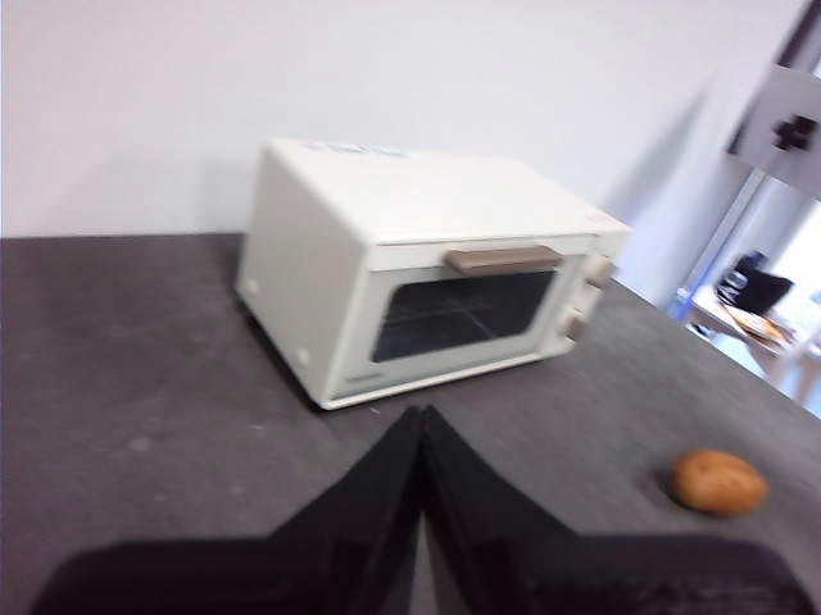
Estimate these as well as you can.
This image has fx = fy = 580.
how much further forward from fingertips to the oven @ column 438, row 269 37.4 centimetres
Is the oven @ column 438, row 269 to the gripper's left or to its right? right
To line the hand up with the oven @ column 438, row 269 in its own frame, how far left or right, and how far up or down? right 1.4 centimetres, then down 7.2 centimetres
